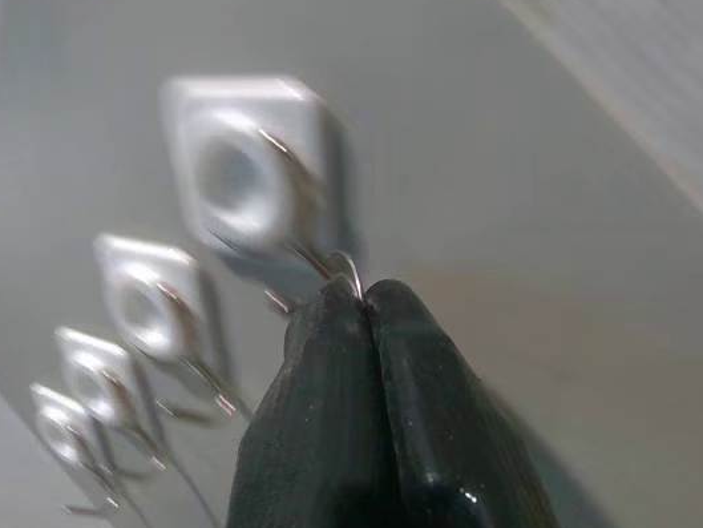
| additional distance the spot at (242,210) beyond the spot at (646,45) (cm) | 4.7 |
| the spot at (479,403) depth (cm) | 6.6 |
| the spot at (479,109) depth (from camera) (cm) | 9.4 |
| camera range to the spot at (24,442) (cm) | 29.8 |
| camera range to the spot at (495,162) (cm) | 9.6 |
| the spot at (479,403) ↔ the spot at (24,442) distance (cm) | 32.2 |
